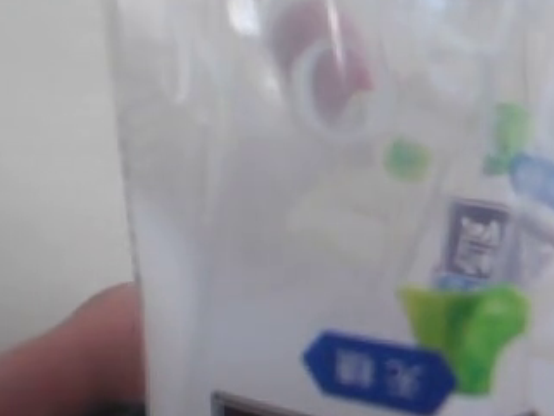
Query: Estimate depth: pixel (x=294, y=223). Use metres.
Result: Around 0.077 m.
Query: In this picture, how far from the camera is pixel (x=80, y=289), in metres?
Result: Around 0.219 m.
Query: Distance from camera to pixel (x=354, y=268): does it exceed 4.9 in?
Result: No.
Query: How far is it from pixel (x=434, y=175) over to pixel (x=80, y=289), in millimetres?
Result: Around 158 mm.
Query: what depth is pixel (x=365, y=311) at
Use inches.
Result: Around 2.9 in.
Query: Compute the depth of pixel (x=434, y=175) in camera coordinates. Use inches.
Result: Around 3.0 in.
